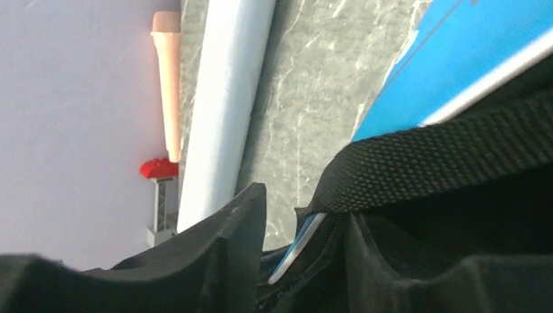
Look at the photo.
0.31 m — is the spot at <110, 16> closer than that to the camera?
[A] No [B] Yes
A
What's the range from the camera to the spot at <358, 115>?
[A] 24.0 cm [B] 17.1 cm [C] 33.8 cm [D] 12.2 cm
C
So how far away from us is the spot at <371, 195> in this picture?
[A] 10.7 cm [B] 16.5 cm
A
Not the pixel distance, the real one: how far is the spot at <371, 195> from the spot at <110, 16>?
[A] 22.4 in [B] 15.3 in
A
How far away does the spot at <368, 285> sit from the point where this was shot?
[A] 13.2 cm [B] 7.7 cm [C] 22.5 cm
B
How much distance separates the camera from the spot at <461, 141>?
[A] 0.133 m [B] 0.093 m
B
